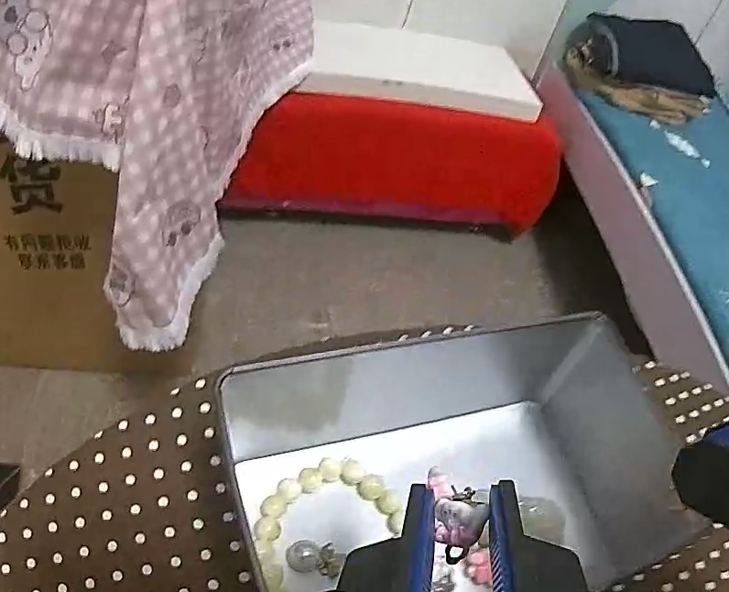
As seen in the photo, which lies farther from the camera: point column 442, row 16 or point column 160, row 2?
That's point column 442, row 16.
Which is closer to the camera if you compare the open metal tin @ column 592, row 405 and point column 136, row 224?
Looks like the open metal tin @ column 592, row 405.
